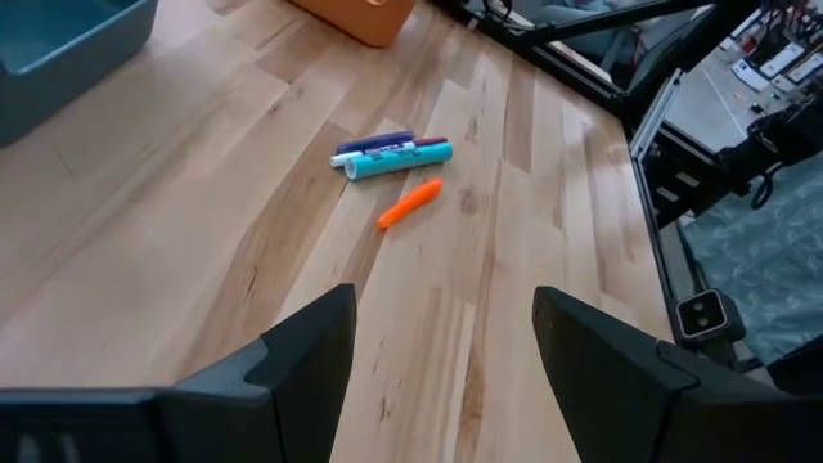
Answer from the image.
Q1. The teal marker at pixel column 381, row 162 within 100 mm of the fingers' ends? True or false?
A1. False.

